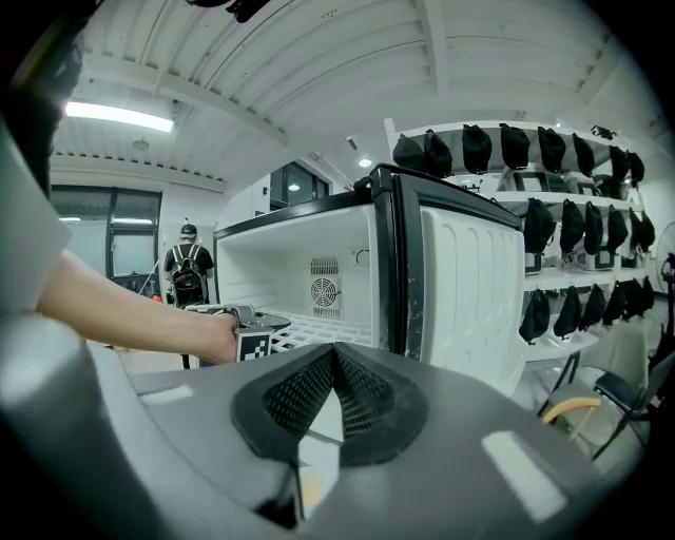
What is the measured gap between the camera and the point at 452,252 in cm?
19.0

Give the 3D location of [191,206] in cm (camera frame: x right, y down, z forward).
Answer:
(-302.1, -126.2, 253.8)

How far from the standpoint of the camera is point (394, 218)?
0.152 m

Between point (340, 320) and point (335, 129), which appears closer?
point (340, 320)

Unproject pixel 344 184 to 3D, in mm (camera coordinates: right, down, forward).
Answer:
(340, -3392, 6128)

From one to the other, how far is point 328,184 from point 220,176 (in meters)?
4.439

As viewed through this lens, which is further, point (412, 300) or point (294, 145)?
point (294, 145)

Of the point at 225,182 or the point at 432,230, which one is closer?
the point at 432,230

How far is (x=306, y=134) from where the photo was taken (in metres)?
1.936

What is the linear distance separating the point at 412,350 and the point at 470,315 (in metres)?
0.148

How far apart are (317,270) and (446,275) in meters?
0.380

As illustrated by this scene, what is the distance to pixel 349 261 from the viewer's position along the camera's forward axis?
46.0cm

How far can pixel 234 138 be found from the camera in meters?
1.788

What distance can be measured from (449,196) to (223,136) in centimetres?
302.1

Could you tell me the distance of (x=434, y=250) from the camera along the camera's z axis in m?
0.154

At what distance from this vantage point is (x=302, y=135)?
1.957 m

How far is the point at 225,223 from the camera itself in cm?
317.3
